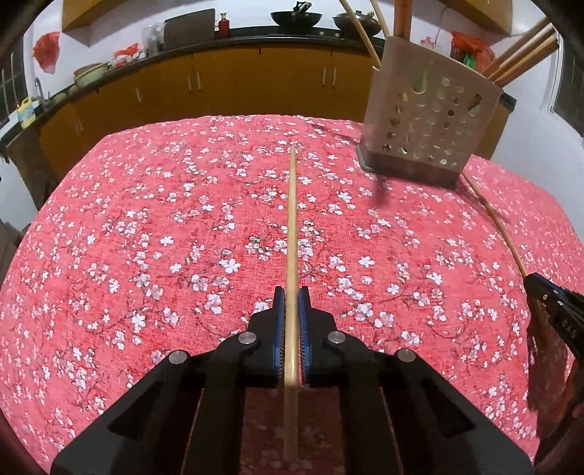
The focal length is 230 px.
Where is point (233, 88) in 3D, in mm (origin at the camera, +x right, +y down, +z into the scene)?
(-328, -842, 1044)

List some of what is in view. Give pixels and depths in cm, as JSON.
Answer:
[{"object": "beige perforated utensil holder", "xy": [426, 121], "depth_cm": 16.7}, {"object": "long wooden chopstick", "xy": [292, 227], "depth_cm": 15.1}, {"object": "red floral tablecloth", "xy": [146, 234], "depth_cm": 15.5}]

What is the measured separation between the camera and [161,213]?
171 millimetres

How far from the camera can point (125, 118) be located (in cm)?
106.1

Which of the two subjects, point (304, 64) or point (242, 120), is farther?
point (304, 64)

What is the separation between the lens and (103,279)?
12.6 centimetres

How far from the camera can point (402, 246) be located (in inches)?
6.32

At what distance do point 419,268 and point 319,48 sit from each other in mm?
1255

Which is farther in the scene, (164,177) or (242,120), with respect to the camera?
(242,120)

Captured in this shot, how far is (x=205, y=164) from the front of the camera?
0.218 m

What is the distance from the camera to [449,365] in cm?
10.0

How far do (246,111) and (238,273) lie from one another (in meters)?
1.307

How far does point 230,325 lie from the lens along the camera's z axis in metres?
0.119

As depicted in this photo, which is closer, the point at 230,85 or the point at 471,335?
the point at 471,335

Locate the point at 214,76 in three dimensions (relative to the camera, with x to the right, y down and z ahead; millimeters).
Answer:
(-432, -897, 970)

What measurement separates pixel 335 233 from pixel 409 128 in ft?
0.429

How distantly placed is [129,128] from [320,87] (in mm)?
1285

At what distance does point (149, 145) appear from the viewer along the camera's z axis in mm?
251
